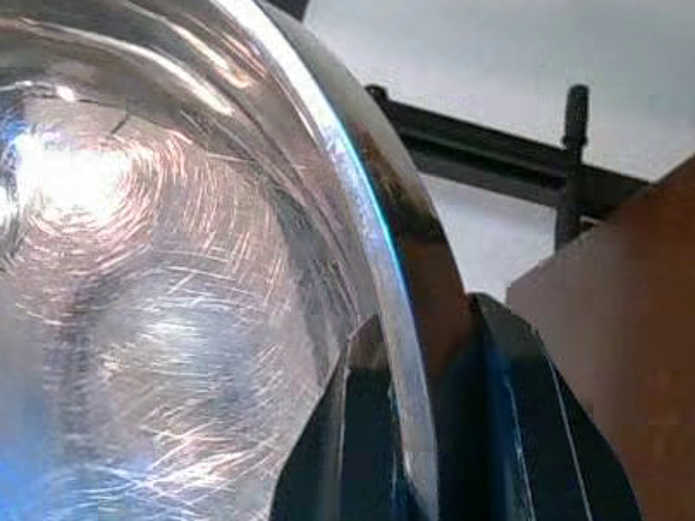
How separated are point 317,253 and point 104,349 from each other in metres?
0.059

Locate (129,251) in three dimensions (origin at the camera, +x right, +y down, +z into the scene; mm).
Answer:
(-44, -2, 144)

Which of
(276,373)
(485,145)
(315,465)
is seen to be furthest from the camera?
(485,145)

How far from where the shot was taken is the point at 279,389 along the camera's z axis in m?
0.129

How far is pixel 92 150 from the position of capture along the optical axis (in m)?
0.143

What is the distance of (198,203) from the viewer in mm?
135

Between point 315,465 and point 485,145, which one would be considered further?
point 485,145

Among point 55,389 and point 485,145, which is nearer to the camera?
point 55,389

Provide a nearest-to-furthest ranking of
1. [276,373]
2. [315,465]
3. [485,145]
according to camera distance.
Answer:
1. [315,465]
2. [276,373]
3. [485,145]

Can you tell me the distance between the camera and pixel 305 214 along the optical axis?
11.8 centimetres

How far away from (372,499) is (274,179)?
0.067 m

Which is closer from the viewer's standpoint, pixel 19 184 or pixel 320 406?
pixel 320 406

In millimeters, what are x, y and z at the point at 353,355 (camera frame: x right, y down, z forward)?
(1, 11, 86)

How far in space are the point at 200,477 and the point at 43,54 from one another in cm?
8.6

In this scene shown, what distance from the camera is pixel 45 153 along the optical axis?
147mm

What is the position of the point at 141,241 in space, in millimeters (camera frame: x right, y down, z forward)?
(-41, -4, 143)

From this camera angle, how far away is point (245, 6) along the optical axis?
0.265ft

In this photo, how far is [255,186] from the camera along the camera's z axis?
12.6 centimetres

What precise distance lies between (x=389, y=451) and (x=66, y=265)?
103 mm

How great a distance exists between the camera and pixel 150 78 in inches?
4.91

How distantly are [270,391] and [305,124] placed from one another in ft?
0.216

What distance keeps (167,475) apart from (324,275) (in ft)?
0.185

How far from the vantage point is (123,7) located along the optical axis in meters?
0.107
